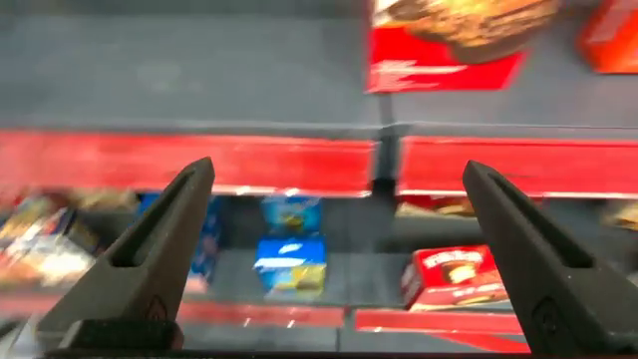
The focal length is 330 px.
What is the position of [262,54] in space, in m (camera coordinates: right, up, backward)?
(-0.044, 0.099, -0.261)

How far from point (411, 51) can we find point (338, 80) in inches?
2.31

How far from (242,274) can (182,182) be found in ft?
1.646

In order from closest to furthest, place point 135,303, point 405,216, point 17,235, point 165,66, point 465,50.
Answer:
point 135,303 → point 465,50 → point 165,66 → point 17,235 → point 405,216

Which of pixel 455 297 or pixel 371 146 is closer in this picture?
pixel 371 146

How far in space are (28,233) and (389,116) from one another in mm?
543

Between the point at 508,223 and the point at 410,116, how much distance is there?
0.129m

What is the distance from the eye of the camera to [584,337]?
0.218 ft

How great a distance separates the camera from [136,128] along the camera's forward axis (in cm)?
21.8

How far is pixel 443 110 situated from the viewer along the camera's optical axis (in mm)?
213

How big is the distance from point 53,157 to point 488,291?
53.7 centimetres

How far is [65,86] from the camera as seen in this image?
243mm

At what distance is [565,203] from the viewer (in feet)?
2.066

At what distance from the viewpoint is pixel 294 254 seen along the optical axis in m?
0.472

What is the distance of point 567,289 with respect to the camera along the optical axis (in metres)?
0.071

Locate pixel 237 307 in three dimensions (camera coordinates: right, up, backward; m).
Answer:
(-0.135, -0.218, -0.549)

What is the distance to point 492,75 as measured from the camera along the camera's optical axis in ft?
0.698

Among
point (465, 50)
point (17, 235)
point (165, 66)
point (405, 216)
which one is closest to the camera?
point (465, 50)

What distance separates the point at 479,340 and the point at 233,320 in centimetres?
44.1

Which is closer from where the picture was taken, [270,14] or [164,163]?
[164,163]

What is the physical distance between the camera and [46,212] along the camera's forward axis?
48.7 centimetres

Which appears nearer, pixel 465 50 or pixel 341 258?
pixel 465 50

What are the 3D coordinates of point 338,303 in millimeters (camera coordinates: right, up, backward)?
(34, -209, -545)
